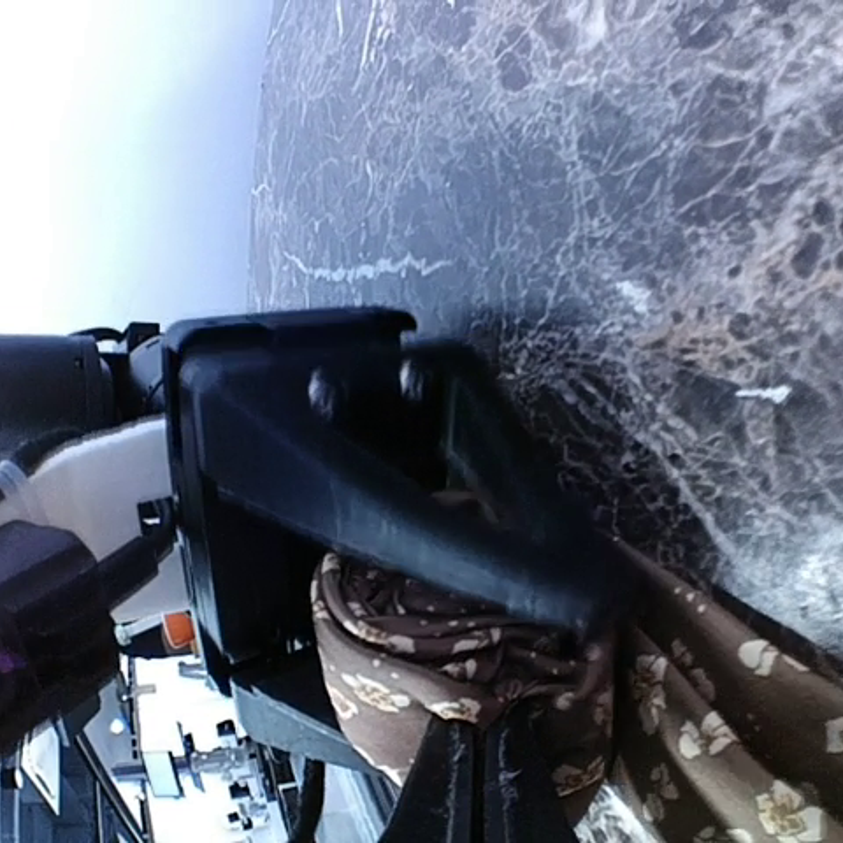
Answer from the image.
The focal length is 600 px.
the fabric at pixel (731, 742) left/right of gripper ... right
